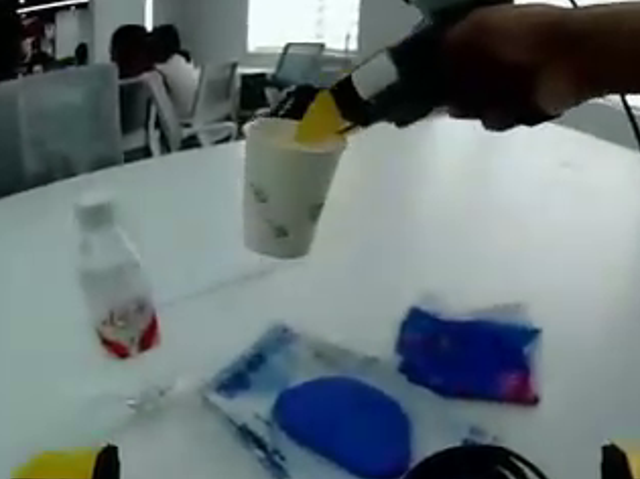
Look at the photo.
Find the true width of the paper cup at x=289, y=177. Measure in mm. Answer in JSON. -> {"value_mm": 57}
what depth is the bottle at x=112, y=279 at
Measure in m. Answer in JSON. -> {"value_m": 0.240}
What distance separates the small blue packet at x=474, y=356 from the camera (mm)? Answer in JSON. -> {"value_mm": 363}
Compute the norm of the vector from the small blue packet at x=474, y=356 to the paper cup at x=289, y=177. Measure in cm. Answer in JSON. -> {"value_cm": 21.9}
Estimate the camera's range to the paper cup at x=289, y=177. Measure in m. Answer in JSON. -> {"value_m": 0.268}
